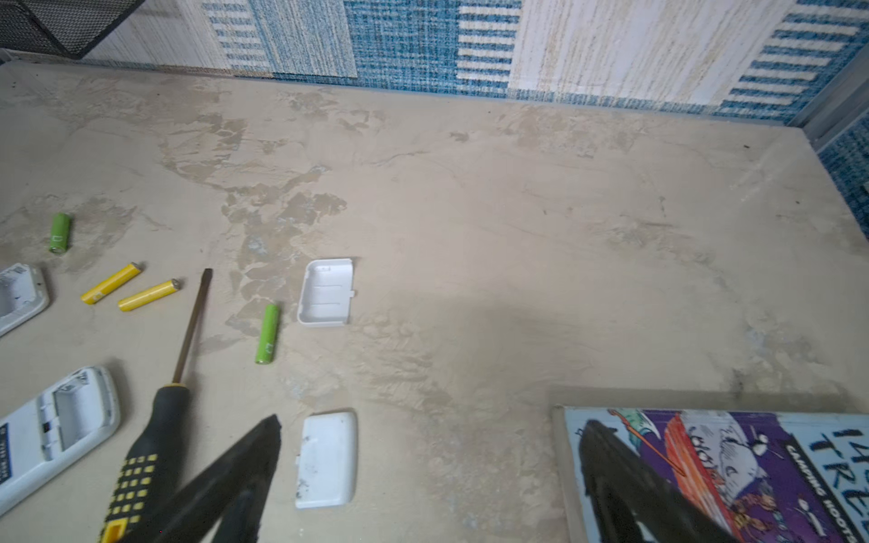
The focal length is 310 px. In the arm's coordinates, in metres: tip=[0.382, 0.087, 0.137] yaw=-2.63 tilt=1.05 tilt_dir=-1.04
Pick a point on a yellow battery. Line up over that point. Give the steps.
Yellow battery: at (164, 289)
Where the gripper would land: (434, 463)
Gap right in the picture: about -0.225 m
Gap up in the picture: about 0.120 m
Picture right, in the arm's axes = (cos(yaw), sin(yaw)) = (cos(-2.63), sin(-2.63)) = (-0.872, -0.490)
Picture up, in the arm's axes = (-sin(yaw), cos(yaw)) = (0.490, -0.872)
Move = gap right * picture right + gap up * picture up = -0.225 * (-0.872, -0.490) + 0.120 * (0.490, -0.872) = (0.255, 0.006) m
Target = tip + move = (0.382, 0.087) + (0.255, 0.006) = (0.637, 0.093) m
Distance to move = sqrt(0.255^2 + 0.006^2) = 0.255 m
Lined up to begin with (within 0.02 m)? 0.255 >= 0.02, so no
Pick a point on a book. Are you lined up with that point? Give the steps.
Book: at (774, 472)
Where the gripper would land: (434, 463)
Gap right in the picture: about 0.189 m
Gap up in the picture: about -0.008 m
Picture right, in the arm's axes = (cos(yaw), sin(yaw)) = (cos(-2.63), sin(-2.63)) = (-0.872, -0.490)
Picture up, in the arm's axes = (-sin(yaw), cos(yaw)) = (0.490, -0.872)
Move = gap right * picture right + gap up * picture up = 0.189 * (-0.872, -0.490) + (-0.008) * (0.490, -0.872) = (-0.169, -0.086) m
Target = tip + move = (0.382, 0.087) + (-0.169, -0.086) = (0.213, 0.001) m
Distance to move = sqrt((-0.169)^2 + (-0.086)^2) = 0.190 m
Lined up (within 0.02 m)? 0.190 >= 0.02, so no
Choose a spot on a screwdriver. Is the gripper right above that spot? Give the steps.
Screwdriver: at (146, 485)
Where the gripper would land: (434, 463)
Gap right in the picture: about -0.167 m
Gap up in the picture: about -0.009 m
Picture right, in the arm's axes = (cos(yaw), sin(yaw)) = (cos(-2.63), sin(-2.63)) = (-0.872, -0.490)
Picture up, in the arm's axes = (-sin(yaw), cos(yaw)) = (0.490, -0.872)
Move = gap right * picture right + gap up * picture up = -0.167 * (-0.872, -0.490) + (-0.009) * (0.490, -0.872) = (0.141, 0.090) m
Target = tip + move = (0.382, 0.087) + (0.141, 0.090) = (0.523, 0.177) m
Distance to move = sqrt(0.141^2 + 0.090^2) = 0.167 m
Lined up (within 0.02 m)? 0.167 >= 0.02, so no
